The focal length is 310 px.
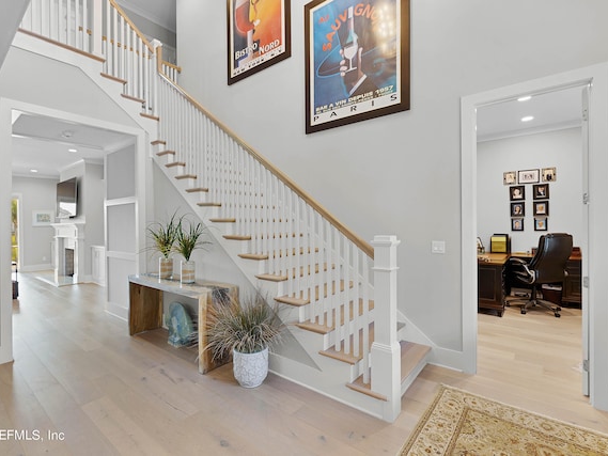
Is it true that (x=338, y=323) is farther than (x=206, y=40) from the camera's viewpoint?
No

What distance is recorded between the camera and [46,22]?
3.11m

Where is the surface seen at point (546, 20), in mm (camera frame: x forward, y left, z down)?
(2406, -1808, -1553)

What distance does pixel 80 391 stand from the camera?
225 cm

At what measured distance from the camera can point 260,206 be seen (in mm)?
2803

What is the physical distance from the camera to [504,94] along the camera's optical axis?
8.37ft

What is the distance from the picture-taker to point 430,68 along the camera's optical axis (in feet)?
9.43

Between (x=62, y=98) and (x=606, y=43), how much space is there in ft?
15.5

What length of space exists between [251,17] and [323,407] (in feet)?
15.5

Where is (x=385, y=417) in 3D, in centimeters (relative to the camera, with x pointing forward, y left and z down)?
(203, -52, 123)

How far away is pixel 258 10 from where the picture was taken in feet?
13.6

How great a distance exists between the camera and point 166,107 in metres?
3.82

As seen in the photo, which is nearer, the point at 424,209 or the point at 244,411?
the point at 244,411

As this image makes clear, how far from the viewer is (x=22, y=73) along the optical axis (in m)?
2.87

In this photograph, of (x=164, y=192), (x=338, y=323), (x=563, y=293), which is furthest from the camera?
(x=563, y=293)

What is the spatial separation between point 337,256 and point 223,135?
1.80 metres

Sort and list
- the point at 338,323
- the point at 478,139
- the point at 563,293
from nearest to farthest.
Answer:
1. the point at 338,323
2. the point at 563,293
3. the point at 478,139

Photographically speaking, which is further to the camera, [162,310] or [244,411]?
[162,310]

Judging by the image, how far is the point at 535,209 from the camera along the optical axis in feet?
18.1

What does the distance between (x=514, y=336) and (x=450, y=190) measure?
6.51ft

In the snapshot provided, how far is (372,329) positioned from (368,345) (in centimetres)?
60

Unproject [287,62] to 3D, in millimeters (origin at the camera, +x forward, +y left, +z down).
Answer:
(3875, 212, -2087)

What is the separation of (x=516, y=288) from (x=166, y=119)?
632 cm
